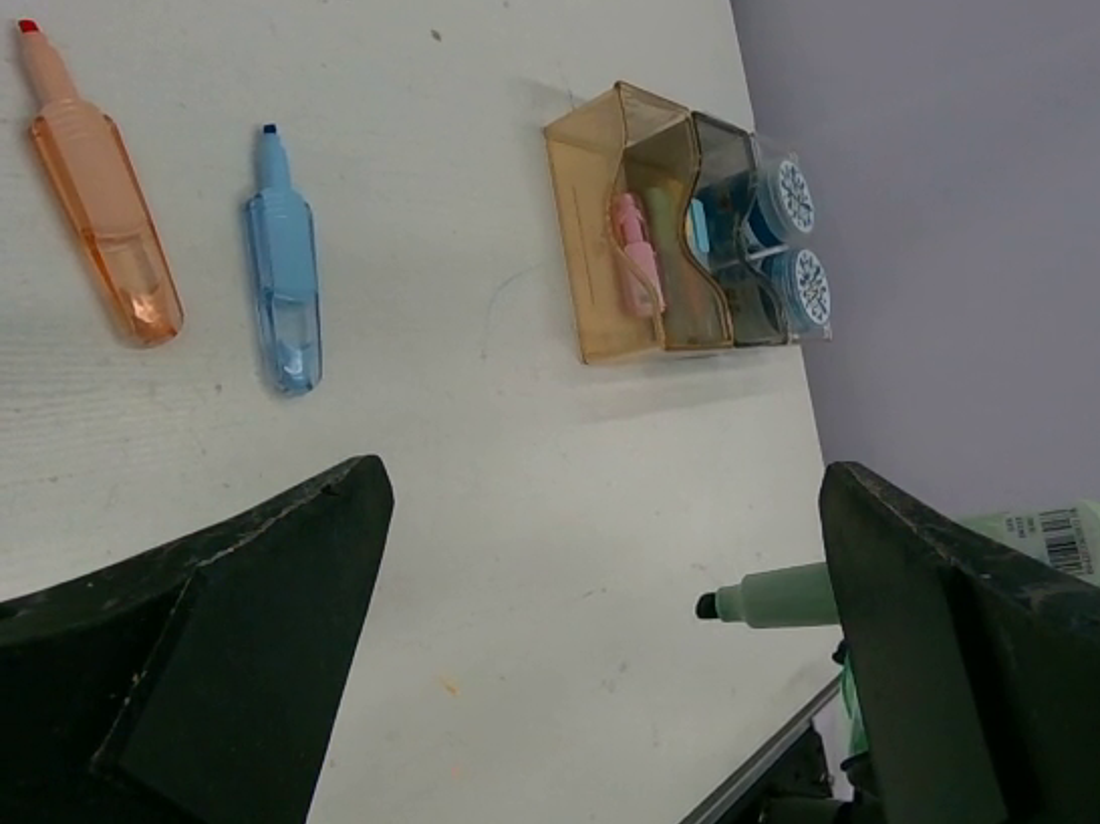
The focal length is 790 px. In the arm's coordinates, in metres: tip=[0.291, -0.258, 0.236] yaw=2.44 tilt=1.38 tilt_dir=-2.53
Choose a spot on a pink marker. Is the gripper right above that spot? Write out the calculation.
Pink marker: at (629, 214)
Where the gripper would land: (114, 568)
Gap right in the image ≈ 0.247 m
Gap up in the image ≈ 0.260 m
Image right, in the arm's axes = (cos(yaw), sin(yaw)) = (cos(2.44), sin(2.44)) = (-0.764, 0.645)
Image up, in the arm's axes = (-sin(yaw), cos(yaw)) = (-0.645, -0.764)
Move = gap right · image right + gap up · image up = 0.247 · (-0.764, 0.645) + 0.260 · (-0.645, -0.764) = (-0.356, -0.039) m
Goal = tip + move = (0.291, -0.258) + (-0.356, -0.039) = (-0.065, -0.297) m
Distance to move = √((-0.356)² + (-0.039)²) = 0.358 m
Lined up (within 0.02 m)? 0.358 ≥ 0.02, so no
